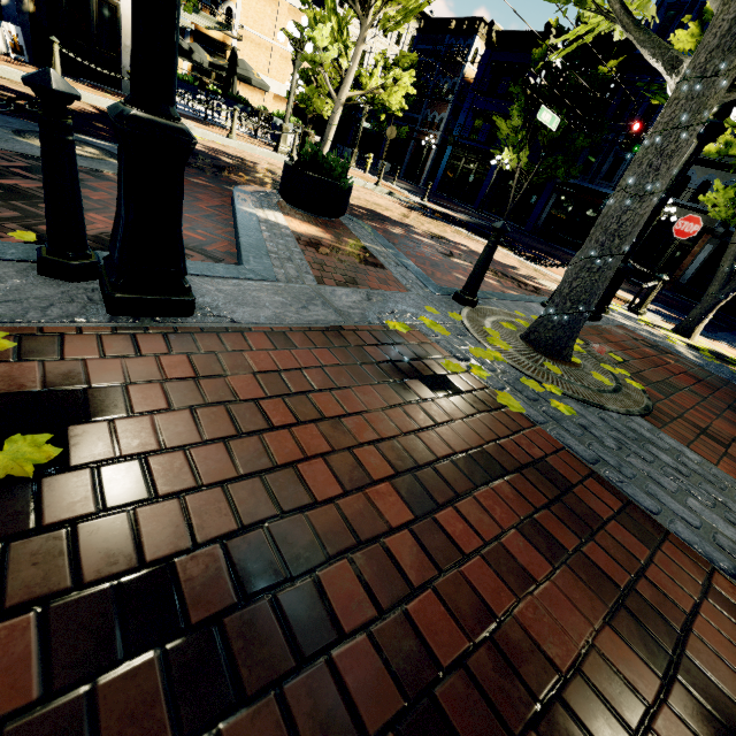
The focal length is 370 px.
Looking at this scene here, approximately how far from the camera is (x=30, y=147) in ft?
13.3

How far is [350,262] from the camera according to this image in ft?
13.0

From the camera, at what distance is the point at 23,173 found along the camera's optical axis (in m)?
3.37

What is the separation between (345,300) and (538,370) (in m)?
1.66

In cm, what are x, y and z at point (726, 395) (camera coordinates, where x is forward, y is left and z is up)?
(455, -443, -33)

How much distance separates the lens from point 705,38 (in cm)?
245

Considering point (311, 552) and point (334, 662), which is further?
point (311, 552)

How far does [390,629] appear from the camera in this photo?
1.01 meters

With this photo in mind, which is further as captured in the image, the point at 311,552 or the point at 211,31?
the point at 211,31

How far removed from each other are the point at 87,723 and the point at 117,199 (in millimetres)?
1876

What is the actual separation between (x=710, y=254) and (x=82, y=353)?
26.4 meters

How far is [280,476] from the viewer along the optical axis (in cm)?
132

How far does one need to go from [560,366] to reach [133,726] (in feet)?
11.2

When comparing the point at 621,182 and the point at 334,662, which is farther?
the point at 621,182

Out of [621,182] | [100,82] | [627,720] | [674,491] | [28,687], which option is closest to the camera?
[28,687]

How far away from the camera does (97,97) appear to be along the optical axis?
28.9 feet

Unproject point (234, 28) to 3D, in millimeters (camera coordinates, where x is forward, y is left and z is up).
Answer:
(25406, 9249, 23461)

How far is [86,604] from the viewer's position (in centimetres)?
85

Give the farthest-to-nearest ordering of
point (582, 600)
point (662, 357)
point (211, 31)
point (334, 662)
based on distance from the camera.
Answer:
point (211, 31) → point (662, 357) → point (582, 600) → point (334, 662)

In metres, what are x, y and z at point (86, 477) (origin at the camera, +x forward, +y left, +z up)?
(1.08, 0.83, -0.32)

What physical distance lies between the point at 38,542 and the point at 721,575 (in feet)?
8.45

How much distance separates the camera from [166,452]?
125cm

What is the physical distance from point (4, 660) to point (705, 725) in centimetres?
181
